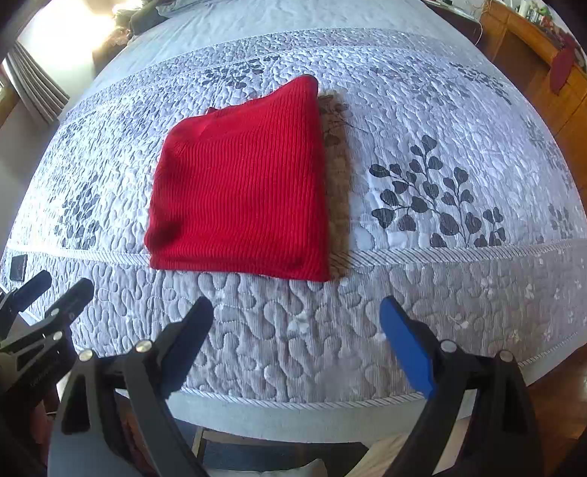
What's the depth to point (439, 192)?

24.0 cm

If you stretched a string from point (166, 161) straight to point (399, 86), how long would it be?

39.6 cm

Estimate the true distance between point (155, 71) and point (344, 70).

57.8 cm

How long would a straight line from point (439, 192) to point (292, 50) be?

45.7 cm

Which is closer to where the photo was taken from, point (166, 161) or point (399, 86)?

point (166, 161)

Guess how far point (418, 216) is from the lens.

23.4 cm

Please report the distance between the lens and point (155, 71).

47.8 cm

